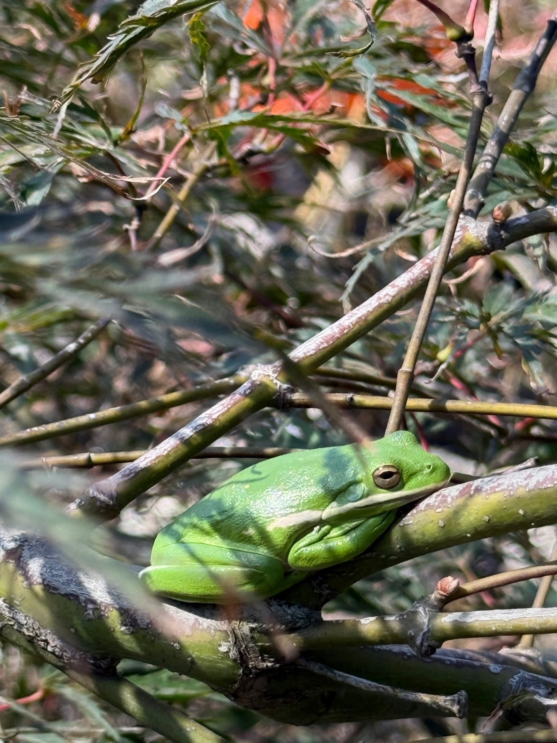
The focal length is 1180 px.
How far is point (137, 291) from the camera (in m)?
0.12
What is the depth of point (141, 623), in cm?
18.2
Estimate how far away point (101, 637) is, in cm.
18.3
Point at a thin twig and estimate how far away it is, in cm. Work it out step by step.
Location: (270, 379)
Opposite edges: (76, 509), (548, 208)
Span in pixels = √((548 − 76)² + (509 − 208)²) = 560 px
Physical span ≈ 9.2 cm
Depth = focal length × physical span / span in pixels = 1180 × 9.2 / 560 = 19.4 cm
